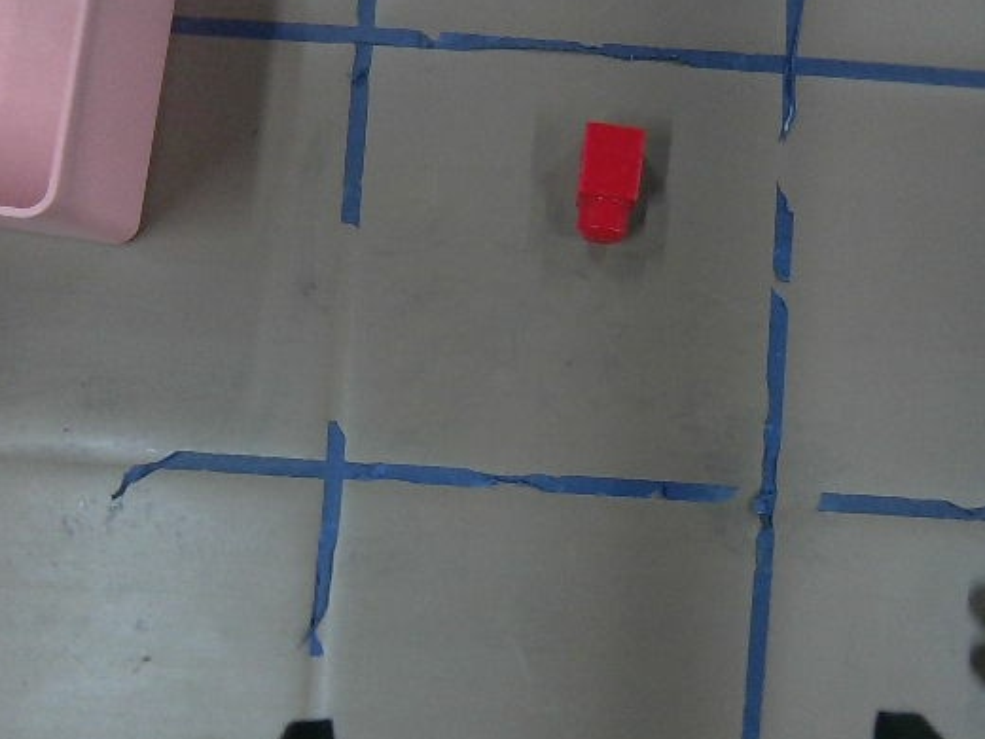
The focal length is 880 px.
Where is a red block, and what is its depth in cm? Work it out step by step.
Position in the image: (612, 158)
Endpoints: (602, 241), (617, 126)
Span in pixels = √((617 − 602)² + (241 − 126)²) = 116 px
Actual span ≈ 5.8 cm
Distance = focal length × actual span ÷ span in pixels = 880 × 5.8 ÷ 116 = 44.0 cm
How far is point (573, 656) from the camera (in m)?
0.48
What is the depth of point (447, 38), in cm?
48.3
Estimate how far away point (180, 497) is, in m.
0.48
